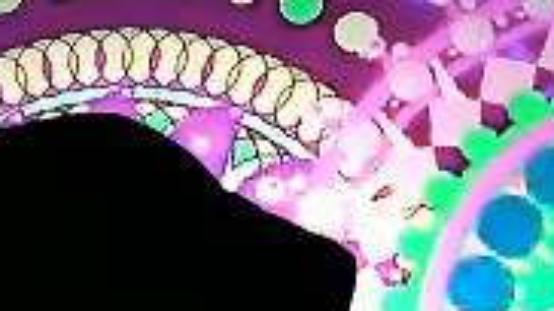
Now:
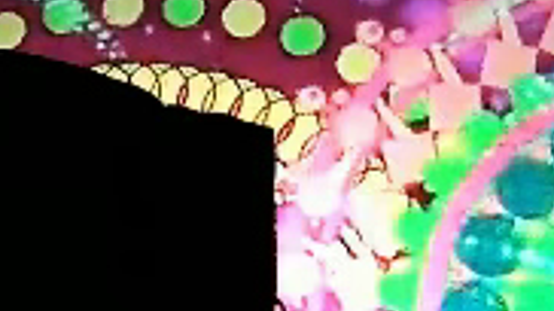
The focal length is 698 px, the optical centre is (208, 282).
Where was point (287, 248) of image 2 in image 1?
hidden
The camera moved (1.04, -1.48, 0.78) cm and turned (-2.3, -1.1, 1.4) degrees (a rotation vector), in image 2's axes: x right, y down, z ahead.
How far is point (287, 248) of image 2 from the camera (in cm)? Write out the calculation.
In image 1: hidden, so can't triangulate
Depth by eye ≈ 36.3 cm
